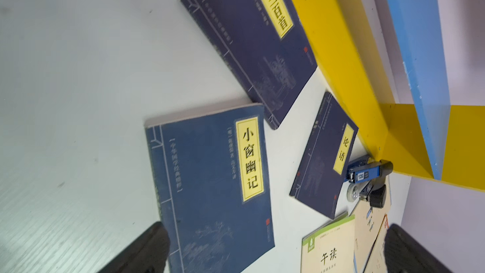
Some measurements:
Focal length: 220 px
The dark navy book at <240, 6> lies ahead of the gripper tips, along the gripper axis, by 22.3 cm.
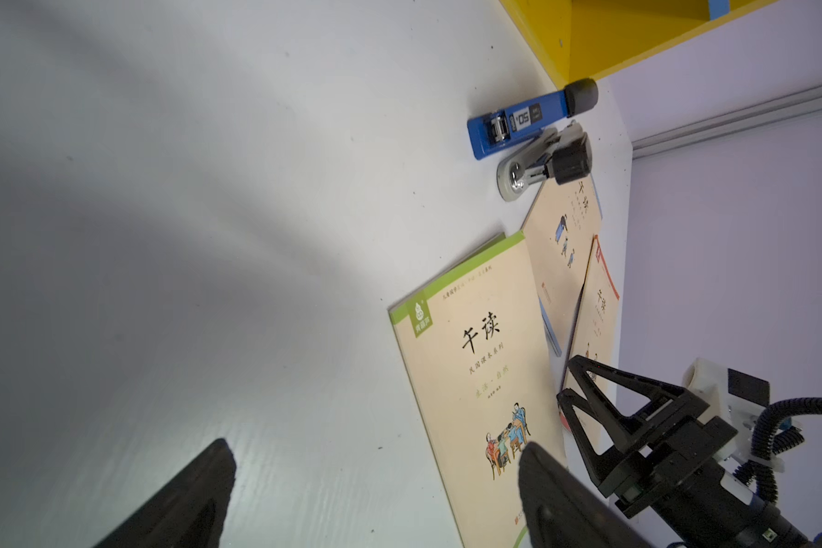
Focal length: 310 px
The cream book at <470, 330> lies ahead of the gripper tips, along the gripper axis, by 14.8 cm.
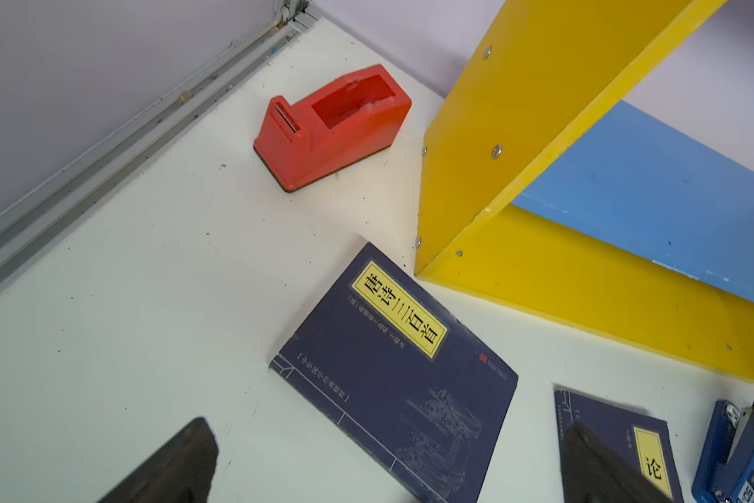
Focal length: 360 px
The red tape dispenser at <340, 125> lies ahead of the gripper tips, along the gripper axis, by 28.6 cm.
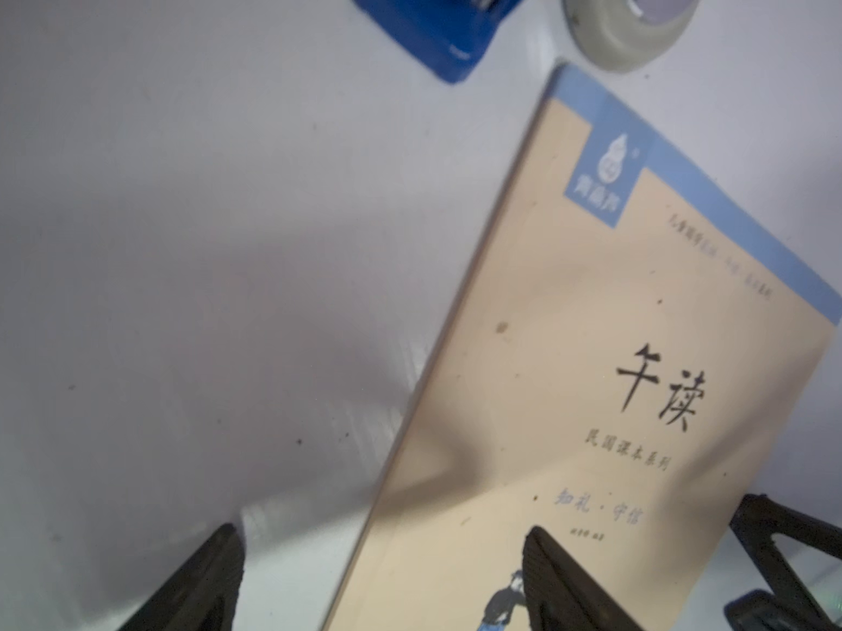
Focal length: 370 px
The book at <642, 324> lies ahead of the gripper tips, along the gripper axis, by 4.0 cm.
